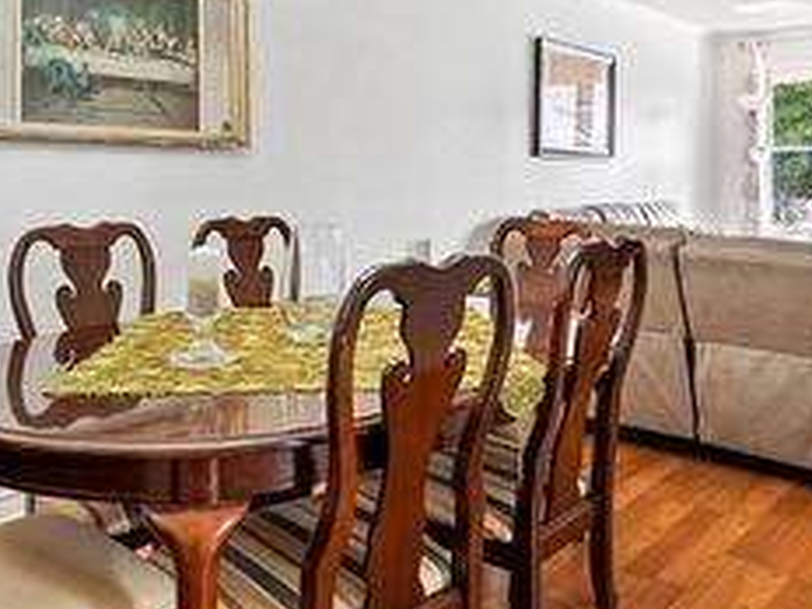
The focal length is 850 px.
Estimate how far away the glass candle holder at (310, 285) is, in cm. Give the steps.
Opposite edges: (325, 224), (307, 345)
Real span ≈ 31.1 cm
Span in the image = sqrt((325 - 307)^2 + (345 - 224)^2) = 122 px
Depth = focal length * real span / span in the image = 850 * 31.1 / 122 = 216.7 cm
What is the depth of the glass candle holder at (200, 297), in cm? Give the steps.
Opposite edges: (200, 244), (200, 369)
Real span ≈ 26.5 cm
Span in the image = 369 - 244 = 125 px
Depth = focal length * real span / span in the image = 850 * 26.5 / 125 = 180.2 cm
